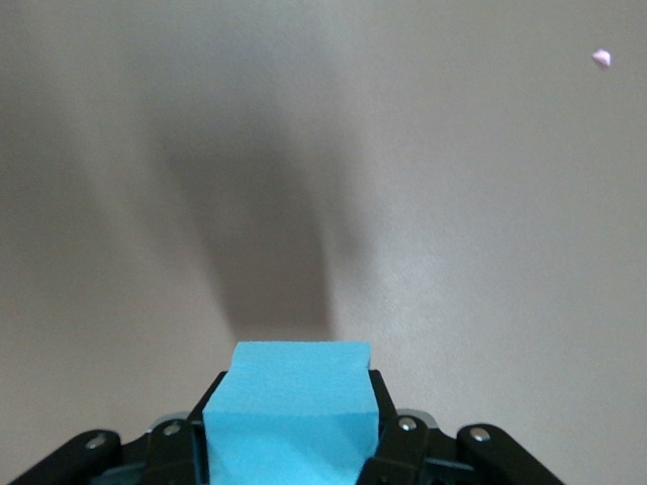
More than 0.13 m between the camera and the point at x=487, y=62?
Answer: yes
From where the camera sits, does the point at x=70, y=260 lie nearer than the point at x=282, y=433?
Answer: no
how far apart the point at x=75, y=62 and the point at x=189, y=189
Answer: It comes to 0.106 m.
